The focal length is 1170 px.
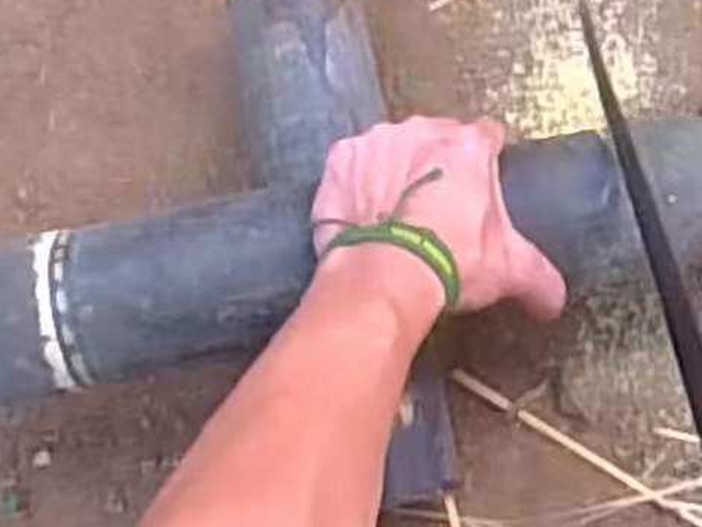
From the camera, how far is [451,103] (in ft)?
2.41

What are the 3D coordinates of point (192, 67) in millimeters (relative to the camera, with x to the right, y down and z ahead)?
(-99, -126, 750)

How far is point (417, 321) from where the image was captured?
48.0cm

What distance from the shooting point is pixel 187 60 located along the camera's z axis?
752mm

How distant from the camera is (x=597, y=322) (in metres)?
0.71

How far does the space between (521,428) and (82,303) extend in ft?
0.92

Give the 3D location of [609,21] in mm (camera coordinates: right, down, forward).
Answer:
(167, -156, 732)

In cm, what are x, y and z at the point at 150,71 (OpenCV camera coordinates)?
(-12.6, -12.3, 75.5)

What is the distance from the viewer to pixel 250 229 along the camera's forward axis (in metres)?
0.56

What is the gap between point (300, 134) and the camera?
2.160 ft

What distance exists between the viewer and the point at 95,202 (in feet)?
2.45

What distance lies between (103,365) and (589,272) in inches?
9.56

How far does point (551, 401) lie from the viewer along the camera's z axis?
0.70m

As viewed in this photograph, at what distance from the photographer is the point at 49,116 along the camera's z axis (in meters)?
0.76
